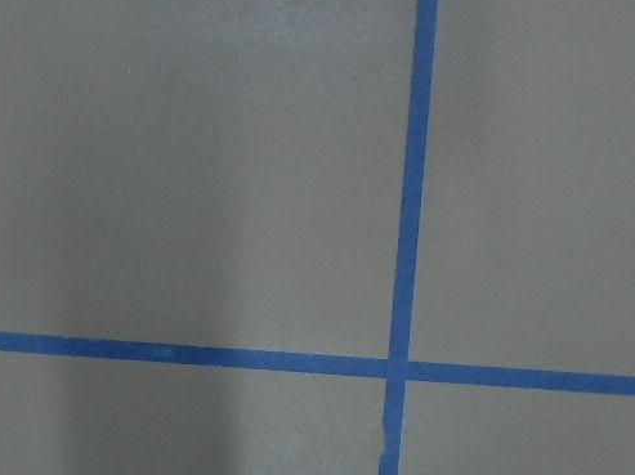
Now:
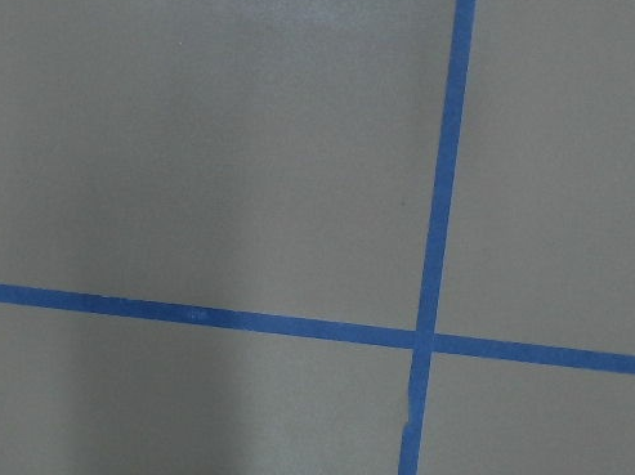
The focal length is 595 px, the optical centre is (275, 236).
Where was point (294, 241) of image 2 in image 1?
[258, 272]
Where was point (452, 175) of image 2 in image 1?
[420, 196]
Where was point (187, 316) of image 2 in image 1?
[152, 353]
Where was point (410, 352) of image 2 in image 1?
[383, 381]
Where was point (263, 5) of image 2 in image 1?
[213, 27]
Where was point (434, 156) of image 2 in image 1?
[400, 177]
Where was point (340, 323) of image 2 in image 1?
[310, 355]
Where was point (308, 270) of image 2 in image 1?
[274, 302]
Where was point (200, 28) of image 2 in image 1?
[149, 55]
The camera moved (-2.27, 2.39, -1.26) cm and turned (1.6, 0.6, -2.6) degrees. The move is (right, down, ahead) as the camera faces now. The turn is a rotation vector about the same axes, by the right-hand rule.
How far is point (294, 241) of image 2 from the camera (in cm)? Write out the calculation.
Match in image 1: (258, 272)
Lens distortion: small
Without the rotation = (258, 272) rotated by (-1.6, -0.6, 2.6) degrees = (250, 288)
Parallax in y = 288 - 241 = 47 px
Pixels from centre = 288 - 236 = 52 px
Depth = (focal length · move down - pixels from centre · move ahead) / parallax = (595 · 2.39 - 52 · (-1.26)) / 47 = (1422.05 - (-65.52)) / 47 = 1487.57 / 47 = 31.7 cm
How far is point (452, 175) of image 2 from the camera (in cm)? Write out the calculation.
Match in image 1: (420, 196)
Lens distortion: small
Without the rotation = (420, 196) rotated by (-1.6, -0.6, 2.6) degrees = (415, 219)
Parallax in y = 219 - 175 = 44 px
Pixels from centre = 219 - 236 = -17 px
Depth = (focal length · move down - pixels from centre · move ahead) / parallax = (595 · 2.39 - (-17) · (-1.26)) / 44 = (1422.05 - 21.42) / 44 = 1400.63 / 44 = 31.8 cm
